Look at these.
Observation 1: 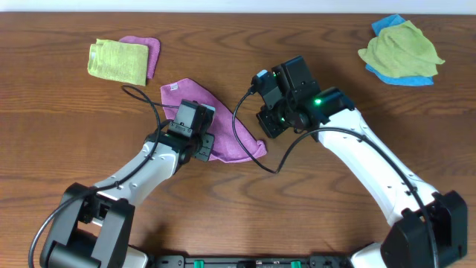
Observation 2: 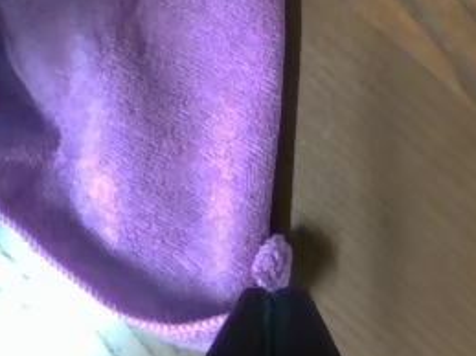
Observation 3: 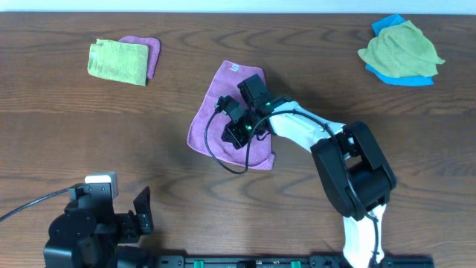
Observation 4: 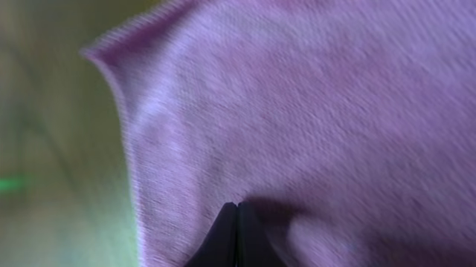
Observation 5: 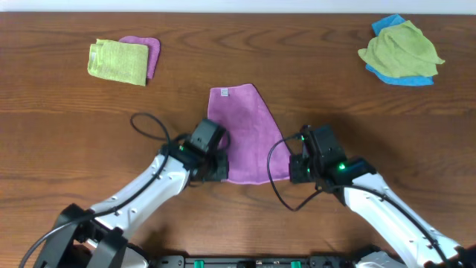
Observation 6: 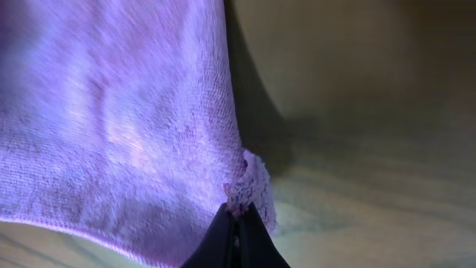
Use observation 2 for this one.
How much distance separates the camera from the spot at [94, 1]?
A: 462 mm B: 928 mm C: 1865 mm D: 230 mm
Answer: D
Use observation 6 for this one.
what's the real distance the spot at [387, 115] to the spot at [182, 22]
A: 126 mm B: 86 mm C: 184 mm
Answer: A
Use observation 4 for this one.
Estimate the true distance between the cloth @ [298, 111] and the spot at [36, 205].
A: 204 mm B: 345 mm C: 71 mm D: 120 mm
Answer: A
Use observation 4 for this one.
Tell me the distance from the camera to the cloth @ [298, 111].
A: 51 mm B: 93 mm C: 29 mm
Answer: B
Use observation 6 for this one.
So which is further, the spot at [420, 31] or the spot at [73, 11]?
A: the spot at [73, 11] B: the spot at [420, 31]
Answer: A
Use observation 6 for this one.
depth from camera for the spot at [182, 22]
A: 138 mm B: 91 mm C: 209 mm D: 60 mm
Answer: A
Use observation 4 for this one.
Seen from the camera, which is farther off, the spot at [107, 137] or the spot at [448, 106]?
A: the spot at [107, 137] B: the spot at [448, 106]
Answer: A
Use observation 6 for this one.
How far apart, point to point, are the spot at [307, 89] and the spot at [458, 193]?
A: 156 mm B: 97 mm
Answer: B
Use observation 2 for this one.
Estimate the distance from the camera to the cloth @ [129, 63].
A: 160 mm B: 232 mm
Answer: B
